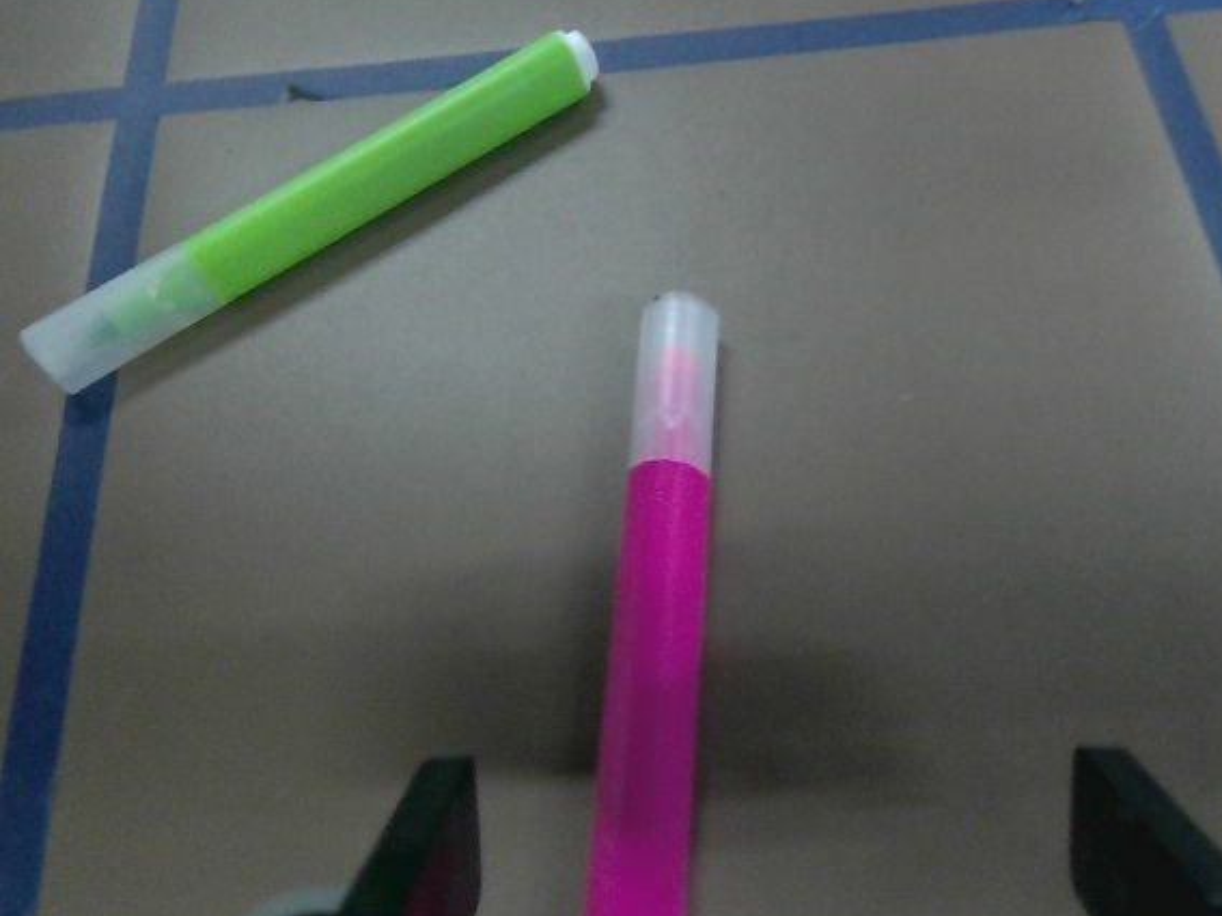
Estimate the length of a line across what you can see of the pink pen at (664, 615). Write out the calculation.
True span ≈ 1.5 cm
Edges: (615, 612), (703, 619)
Span in the image = sqrt((703 - 615)^2 + (619 - 612)^2) = 88 px
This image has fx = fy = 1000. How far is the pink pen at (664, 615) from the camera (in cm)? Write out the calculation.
Distance = focal length * true span / span in the image = 1000 * 1.5 / 88 = 17.0 cm
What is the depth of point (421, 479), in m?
0.20
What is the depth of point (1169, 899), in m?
0.12
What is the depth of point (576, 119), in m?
0.23
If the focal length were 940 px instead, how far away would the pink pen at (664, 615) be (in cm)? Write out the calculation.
Distance = focal length * true span / span in the image = 940 * 1.5 / 88 = 16.0 cm
